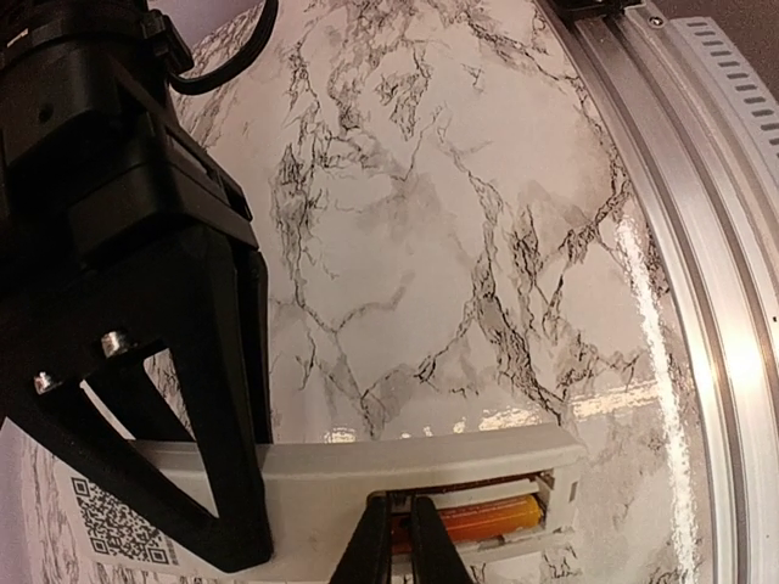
Suppose the printed QR code located at (117, 532) and the reddish-orange battery located at (480, 522) swapped spots. In the image, which side of the printed QR code located at (117, 532) would the reddish-orange battery located at (480, 522) then be on: right or left?
left
Tap the reddish-orange battery located at (480, 522) on its side farthest from the printed QR code located at (117, 532). Does it scoot right or left as the camera sees it?
left
